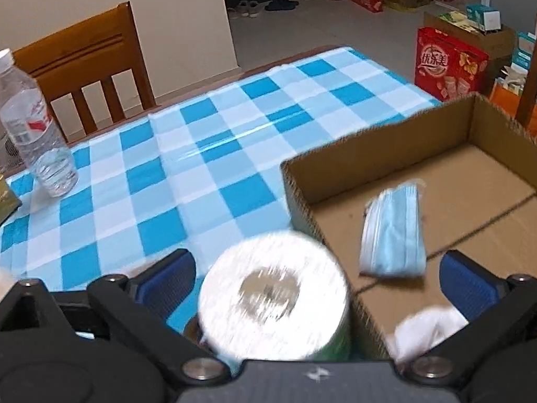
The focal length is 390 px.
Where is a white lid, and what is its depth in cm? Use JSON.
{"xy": [1, 60], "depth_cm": 34.5}
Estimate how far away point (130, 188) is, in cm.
47.7
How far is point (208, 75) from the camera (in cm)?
218.8
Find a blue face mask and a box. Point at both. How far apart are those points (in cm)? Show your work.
Blue face mask: pixel (393, 249), depth ≈ 32.7 cm
Box: pixel (451, 68), depth ≈ 176.5 cm
Offset across the image ≈ 77.9 cm
Depth offset = 176.5 - 32.7 = 143.8 cm
Straight-line distance = sqrt(offset across the image^2 + depth offset^2) = sqrt(77.9^2 + 143.8^2) = 163.5 cm
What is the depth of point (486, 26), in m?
1.682
